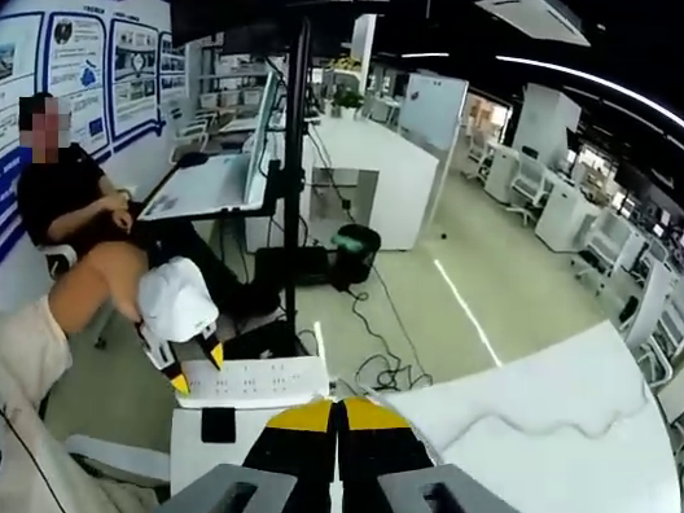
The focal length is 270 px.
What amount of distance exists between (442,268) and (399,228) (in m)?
0.451

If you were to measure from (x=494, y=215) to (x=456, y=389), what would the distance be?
129.05 inches

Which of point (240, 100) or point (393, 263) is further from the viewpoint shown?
point (240, 100)

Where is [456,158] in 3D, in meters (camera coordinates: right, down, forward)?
(2.031, -1.768, 4.347)

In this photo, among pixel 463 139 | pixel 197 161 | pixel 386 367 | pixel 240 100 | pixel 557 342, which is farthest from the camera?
pixel 463 139

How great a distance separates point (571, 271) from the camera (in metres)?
2.329

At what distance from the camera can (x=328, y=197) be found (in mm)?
2604

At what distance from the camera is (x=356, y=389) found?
111.6 centimetres

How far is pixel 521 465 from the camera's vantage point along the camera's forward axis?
0.259 metres

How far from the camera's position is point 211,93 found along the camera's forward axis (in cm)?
336.6

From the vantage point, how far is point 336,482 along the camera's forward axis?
0.249m

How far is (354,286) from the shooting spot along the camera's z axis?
1686 mm

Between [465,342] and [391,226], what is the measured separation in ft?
3.059

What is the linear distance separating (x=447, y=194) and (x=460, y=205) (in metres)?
0.277

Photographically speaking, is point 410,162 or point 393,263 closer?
point 410,162

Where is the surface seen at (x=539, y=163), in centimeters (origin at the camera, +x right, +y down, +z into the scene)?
(256.5, -126.1, 272.8)

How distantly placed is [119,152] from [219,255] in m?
1.317

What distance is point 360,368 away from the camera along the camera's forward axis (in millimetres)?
1214

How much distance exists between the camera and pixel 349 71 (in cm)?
243.1

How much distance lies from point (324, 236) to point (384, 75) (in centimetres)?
420.2

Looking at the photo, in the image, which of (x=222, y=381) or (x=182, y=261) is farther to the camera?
(x=222, y=381)

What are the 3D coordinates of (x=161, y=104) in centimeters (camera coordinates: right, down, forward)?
(-197.4, -174.0, 218.5)

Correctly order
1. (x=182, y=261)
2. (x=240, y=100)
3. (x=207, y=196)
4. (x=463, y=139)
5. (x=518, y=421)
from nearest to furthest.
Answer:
(x=182, y=261) → (x=518, y=421) → (x=207, y=196) → (x=240, y=100) → (x=463, y=139)
